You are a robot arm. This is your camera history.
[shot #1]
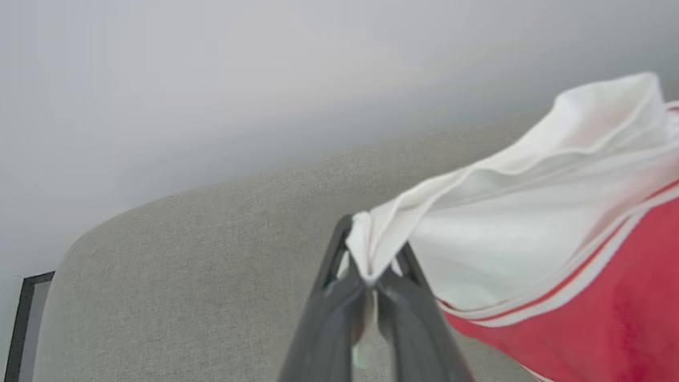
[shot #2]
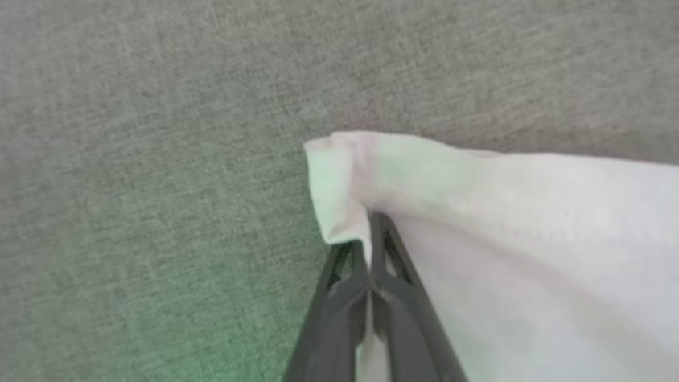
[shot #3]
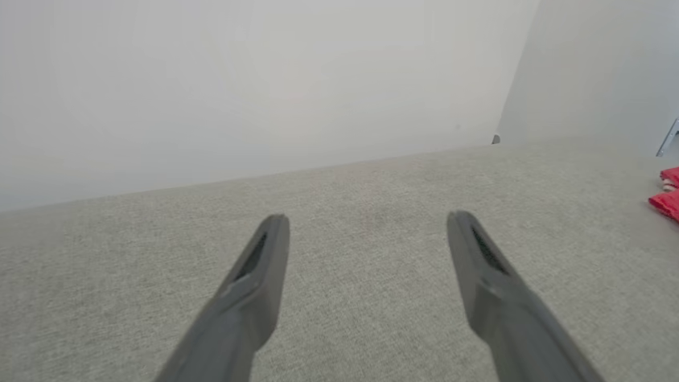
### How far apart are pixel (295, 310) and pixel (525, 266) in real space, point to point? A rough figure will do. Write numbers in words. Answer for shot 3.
fourteen centimetres

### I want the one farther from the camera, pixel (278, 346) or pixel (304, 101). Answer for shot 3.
pixel (304, 101)

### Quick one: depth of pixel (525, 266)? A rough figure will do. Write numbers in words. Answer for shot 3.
twenty-four centimetres

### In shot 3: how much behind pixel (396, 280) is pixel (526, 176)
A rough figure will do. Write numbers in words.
eleven centimetres

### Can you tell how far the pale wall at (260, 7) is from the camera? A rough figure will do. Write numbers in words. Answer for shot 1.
thirty-nine centimetres

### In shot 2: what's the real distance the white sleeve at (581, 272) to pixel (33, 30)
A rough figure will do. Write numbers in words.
fourteen centimetres

